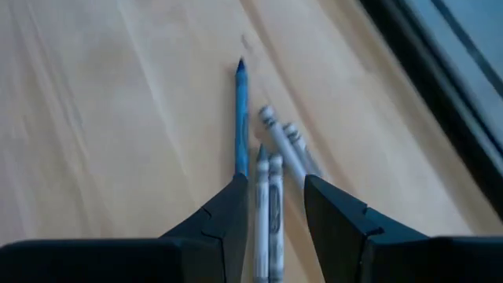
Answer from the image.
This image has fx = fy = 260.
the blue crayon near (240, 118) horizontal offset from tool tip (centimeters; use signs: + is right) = -2.1
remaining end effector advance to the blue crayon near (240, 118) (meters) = 0.069
